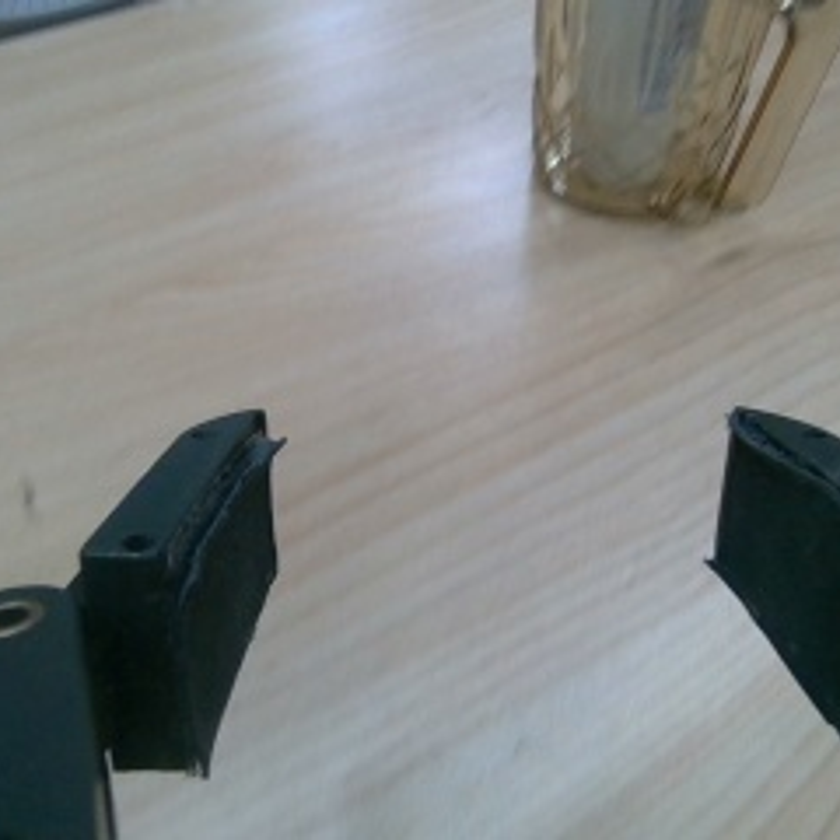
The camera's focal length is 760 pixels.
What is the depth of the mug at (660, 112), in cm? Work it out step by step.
Physical size ≈ 9.0 cm
Edge pixels: (533, 112), (806, 112)
Size in the image = 806 - 533 = 273 px
Distance from the camera = focal length · physical size / size in the image = 760 · 9.0 / 273 = 25.1 cm
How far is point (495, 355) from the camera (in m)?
0.235
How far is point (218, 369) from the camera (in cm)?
23.7
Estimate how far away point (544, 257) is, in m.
0.263
